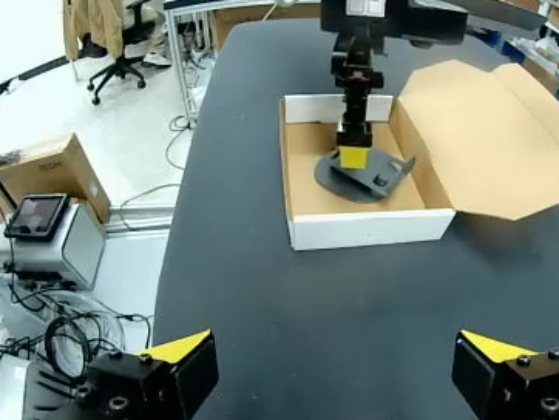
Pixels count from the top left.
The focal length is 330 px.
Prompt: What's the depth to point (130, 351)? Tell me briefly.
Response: It's roughly 0.868 m from the lens.

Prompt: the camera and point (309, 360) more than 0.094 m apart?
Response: Yep.

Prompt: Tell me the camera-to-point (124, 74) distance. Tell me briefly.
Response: That's 2.354 m.

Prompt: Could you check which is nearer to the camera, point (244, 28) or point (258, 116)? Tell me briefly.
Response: That's point (258, 116).

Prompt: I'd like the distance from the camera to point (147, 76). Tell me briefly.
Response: Somewhere near 2.360 m.

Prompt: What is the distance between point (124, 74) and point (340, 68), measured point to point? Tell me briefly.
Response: ~2.737 m

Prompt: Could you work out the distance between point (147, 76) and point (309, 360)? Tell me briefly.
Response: About 2.700 m.

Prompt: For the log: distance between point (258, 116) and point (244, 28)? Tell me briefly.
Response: roughly 0.430 m

